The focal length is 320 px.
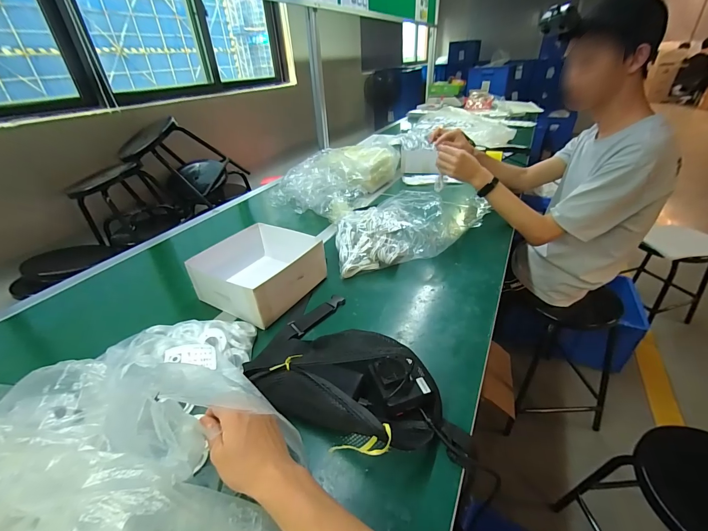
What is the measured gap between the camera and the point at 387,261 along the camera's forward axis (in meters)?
0.743

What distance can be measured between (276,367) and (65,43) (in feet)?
6.240

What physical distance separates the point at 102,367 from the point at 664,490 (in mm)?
1163

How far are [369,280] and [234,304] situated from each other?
0.292m

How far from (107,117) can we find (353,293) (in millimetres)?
1771

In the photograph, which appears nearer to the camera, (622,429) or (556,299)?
(556,299)

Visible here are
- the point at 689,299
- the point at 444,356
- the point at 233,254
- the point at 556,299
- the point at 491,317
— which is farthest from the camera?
the point at 689,299

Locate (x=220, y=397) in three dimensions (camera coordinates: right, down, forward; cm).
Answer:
(-14.5, 14.4, 34.7)

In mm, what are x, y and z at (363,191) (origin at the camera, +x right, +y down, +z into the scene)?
(30, -247, 1061)

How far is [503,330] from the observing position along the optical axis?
1492mm

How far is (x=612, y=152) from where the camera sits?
801 mm

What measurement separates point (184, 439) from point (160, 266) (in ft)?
5.608

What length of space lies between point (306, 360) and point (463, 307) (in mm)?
331

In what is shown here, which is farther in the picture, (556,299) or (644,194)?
(556,299)

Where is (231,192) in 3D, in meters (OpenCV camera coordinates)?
(-0.701, -0.419, 1.822)

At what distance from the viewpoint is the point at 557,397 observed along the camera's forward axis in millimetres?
1445

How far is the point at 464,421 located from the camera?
1.408 ft

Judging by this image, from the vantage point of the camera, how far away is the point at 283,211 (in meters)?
1.074

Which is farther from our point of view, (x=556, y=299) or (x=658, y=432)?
(x=556, y=299)

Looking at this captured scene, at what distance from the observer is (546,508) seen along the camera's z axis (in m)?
1.137

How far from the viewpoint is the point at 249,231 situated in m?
0.770

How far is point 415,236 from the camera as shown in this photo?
0.878 metres

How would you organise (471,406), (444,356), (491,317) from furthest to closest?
(491,317)
(444,356)
(471,406)
